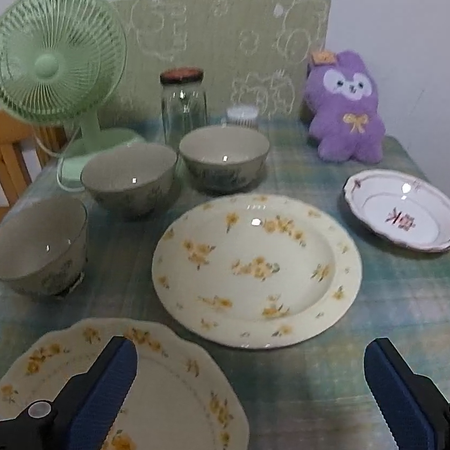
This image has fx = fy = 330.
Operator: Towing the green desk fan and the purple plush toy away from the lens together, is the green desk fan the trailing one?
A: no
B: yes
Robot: B
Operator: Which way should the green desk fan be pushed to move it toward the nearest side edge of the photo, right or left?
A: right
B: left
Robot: B
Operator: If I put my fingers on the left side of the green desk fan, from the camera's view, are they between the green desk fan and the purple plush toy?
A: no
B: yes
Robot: A
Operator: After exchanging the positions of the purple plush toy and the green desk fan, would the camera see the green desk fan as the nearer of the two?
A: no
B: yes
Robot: A
